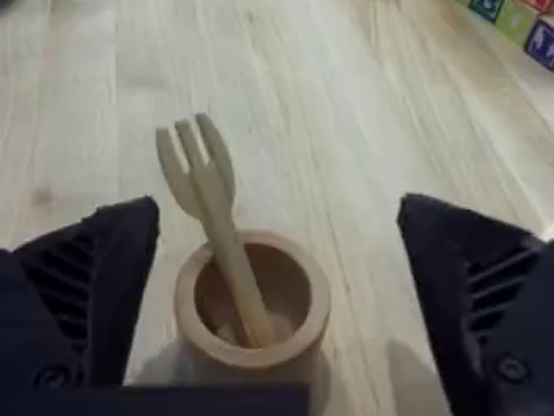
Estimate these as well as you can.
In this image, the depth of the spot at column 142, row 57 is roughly 39 cm.
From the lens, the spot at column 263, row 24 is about 42 cm away.
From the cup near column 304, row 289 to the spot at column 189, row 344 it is 5 cm.
